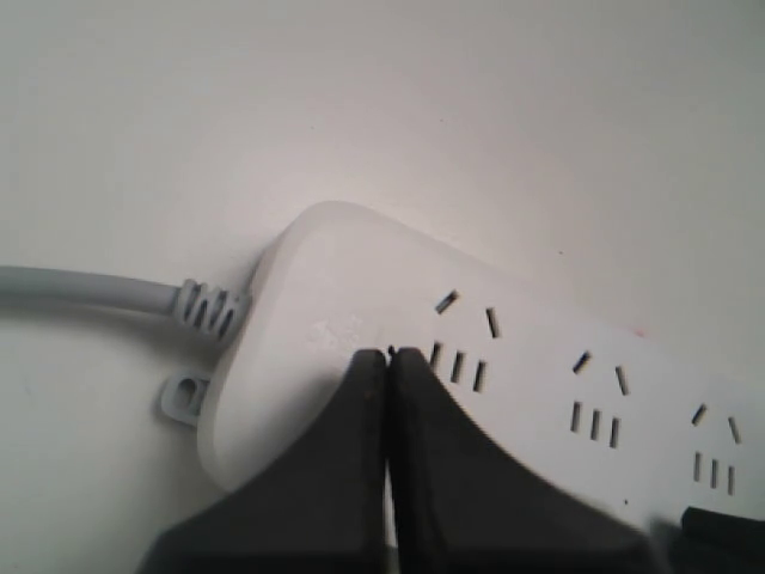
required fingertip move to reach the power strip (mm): right: 68, down: 29 and forward: 33
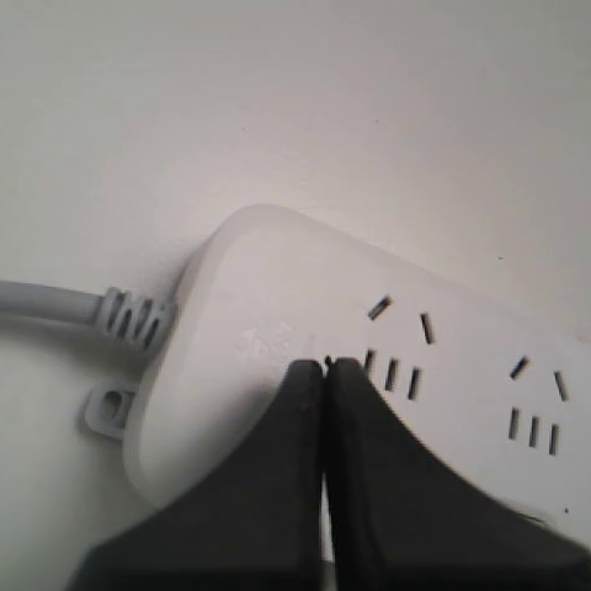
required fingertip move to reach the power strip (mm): right: 70, down: 29 and forward: 34
